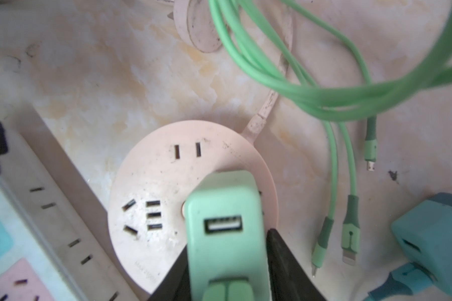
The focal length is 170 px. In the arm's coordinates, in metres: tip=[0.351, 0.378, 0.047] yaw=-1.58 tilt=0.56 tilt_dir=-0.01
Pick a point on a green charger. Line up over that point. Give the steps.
Green charger: pixel (223, 210)
Going straight down, the gripper lands at: (232, 218)
Error right in the image ≈ -0.002 m
Error up in the image ≈ 0.026 m
Image right, in the arm's axes = (cos(yaw), sin(yaw)) = (cos(-1.58), sin(-1.58)) = (-0.009, -1.000)
Image up, in the arm's axes = (-sin(yaw), cos(yaw)) = (1.000, -0.009)
Move = error right · image right + error up · image up = -0.002 · (-0.009, -1.000) + 0.026 · (1.000, -0.009) = (0.026, 0.002) m
Goal = tip + move = (0.351, 0.378) + (0.026, 0.002) = (0.377, 0.380) m
Length of the move = √(0.026² + 0.002²) = 0.026 m
Already lined up (within 0.02 m)? 0.026 ≥ 0.02, so no
